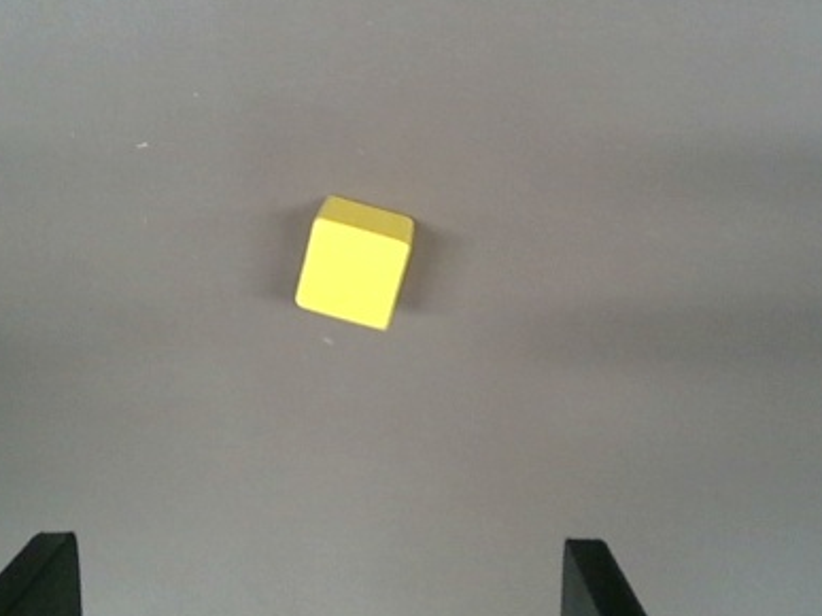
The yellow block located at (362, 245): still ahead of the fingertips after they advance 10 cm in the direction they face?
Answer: Yes
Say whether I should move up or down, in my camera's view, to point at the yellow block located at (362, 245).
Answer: up
